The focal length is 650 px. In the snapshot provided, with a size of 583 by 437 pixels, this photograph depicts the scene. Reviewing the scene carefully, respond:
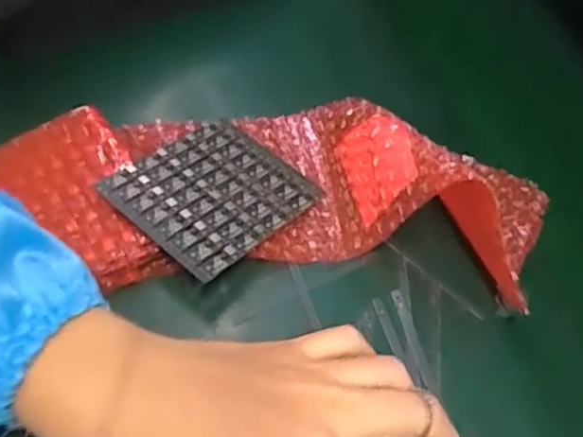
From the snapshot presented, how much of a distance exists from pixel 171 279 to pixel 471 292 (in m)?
0.17

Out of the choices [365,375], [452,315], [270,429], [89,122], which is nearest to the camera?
[270,429]

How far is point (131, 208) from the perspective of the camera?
37.4 centimetres

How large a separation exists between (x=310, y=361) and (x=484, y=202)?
0.12 metres

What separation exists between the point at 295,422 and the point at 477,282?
0.540 ft

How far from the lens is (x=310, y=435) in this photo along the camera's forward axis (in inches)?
9.83

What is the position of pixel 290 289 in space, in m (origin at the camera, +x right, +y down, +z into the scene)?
(-0.001, 0.041, 0.373)

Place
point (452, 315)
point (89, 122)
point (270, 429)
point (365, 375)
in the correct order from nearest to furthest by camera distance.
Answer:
point (270, 429)
point (365, 375)
point (452, 315)
point (89, 122)

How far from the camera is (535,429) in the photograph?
1.085 ft

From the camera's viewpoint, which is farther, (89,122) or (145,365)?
(89,122)

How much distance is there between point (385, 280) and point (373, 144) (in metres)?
0.08

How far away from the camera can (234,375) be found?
0.27 metres

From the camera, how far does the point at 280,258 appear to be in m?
0.38

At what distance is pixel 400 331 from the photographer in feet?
1.18

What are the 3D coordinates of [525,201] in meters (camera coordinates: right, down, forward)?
(0.146, -0.010, 0.406)

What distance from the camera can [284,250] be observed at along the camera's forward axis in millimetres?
383

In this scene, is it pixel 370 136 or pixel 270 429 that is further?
pixel 370 136

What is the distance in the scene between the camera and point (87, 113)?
1.368 ft

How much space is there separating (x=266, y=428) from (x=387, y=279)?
0.15 meters

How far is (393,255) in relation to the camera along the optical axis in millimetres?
385

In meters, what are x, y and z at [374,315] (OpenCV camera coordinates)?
(0.046, 0.054, 0.364)

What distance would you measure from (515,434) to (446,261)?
0.329ft

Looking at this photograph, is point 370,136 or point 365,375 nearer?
point 365,375
